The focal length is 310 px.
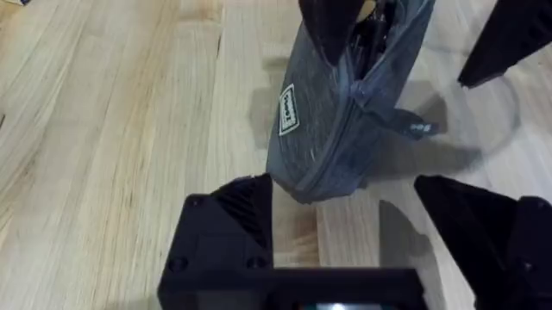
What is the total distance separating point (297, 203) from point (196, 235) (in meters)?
0.137

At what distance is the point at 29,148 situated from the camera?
257mm

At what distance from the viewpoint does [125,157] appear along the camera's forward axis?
0.853ft

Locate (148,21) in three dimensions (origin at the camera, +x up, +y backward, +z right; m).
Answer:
(0.143, -0.329, -0.131)

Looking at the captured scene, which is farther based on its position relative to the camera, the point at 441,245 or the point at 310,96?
the point at 441,245

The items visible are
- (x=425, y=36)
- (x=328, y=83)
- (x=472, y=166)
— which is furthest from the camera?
(x=425, y=36)

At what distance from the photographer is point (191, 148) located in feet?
0.878

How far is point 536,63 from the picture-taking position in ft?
1.129

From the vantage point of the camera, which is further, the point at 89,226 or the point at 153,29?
the point at 153,29

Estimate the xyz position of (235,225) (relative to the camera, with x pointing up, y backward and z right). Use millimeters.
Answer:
(-28, -130, -16)

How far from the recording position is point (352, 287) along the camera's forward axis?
0.306 ft

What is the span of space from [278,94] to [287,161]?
0.092 meters

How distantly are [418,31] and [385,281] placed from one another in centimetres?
20.2

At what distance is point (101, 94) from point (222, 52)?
0.396 ft

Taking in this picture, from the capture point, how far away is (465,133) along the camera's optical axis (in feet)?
0.972

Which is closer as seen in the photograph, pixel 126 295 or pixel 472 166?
pixel 126 295

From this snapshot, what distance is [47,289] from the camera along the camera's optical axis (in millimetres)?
213

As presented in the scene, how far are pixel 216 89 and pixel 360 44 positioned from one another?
140 mm

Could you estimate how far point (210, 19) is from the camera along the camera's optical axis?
13.25 inches

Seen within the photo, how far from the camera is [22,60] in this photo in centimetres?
29.5

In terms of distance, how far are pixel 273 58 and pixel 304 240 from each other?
0.605 ft

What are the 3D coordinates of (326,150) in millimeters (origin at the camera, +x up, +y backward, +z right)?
(5, -201, 34)

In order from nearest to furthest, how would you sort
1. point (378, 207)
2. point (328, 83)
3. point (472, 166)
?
1. point (328, 83)
2. point (378, 207)
3. point (472, 166)
